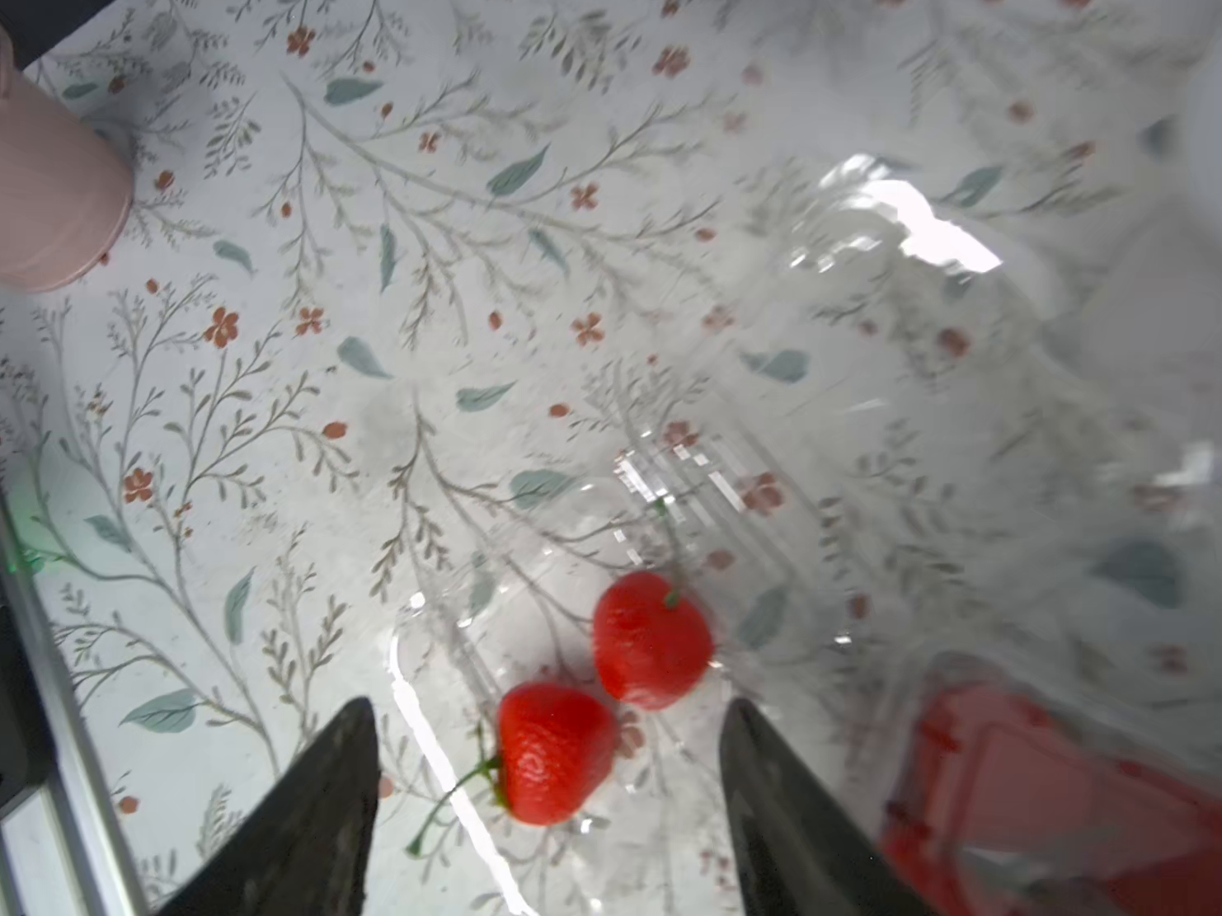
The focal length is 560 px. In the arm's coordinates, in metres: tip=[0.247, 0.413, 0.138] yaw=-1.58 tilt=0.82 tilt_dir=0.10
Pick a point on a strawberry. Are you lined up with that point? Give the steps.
Strawberry: at (649, 624)
Going straight down, the gripper lands at: (592, 684)
Error right in the image: about 0.020 m
Error up in the image: about 0.018 m
Image right, in the arm's axes = (cos(yaw), sin(yaw)) = (cos(-1.58), sin(-1.58)) = (-0.009, -1.000)
Image up, in the arm's axes = (-sin(yaw), cos(yaw)) = (1.000, -0.009)
Move = error right * image right + error up * image up = 0.020 * (-0.009, -1.000) + 0.018 * (1.000, -0.009) = (0.018, -0.020) m
New position = tip + move = (0.247, 0.413) + (0.018, -0.020) = (0.265, 0.393) m
Distance to move = sqrt(0.018^2 + (-0.020)^2) = 0.027 m
Lined up (within 0.02 m)? 0.027 >= 0.02, so no
